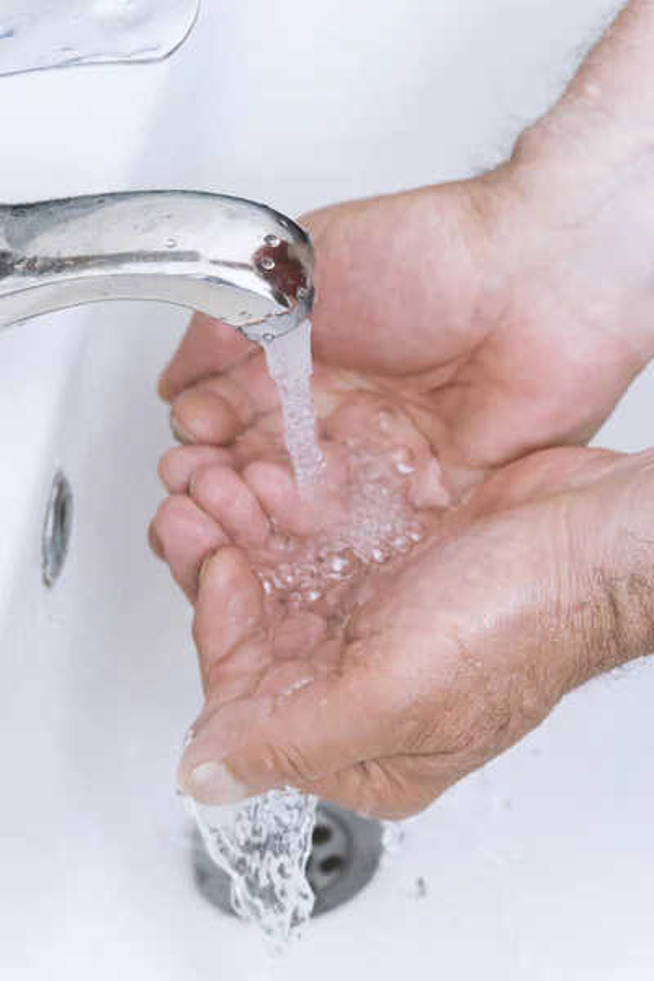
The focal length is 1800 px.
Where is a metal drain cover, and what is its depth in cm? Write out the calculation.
Location: (324, 865)
Edge pixels: (198, 885), (381, 847)
Size in pixels = sqrt((381 - 198)^2 + (885 - 847)^2) = 187 px
Actual size: about 6.3 cm
Distance = focal length * actual size / size in pixels = 1800 * 6.3 / 187 = 60.6 cm
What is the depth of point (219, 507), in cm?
58.4
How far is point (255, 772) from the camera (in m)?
0.514
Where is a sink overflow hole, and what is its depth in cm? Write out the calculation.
Location: (56, 530)
Edge pixels: (49, 587), (61, 471)
Size in pixels = sqrt((61 - 49)^2 + (587 - 471)^2) = 117 px
Actual size: about 3.3 cm
Distance = focal length * actual size / size in pixels = 1800 * 3.3 / 117 = 50.8 cm
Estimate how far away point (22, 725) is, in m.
0.491
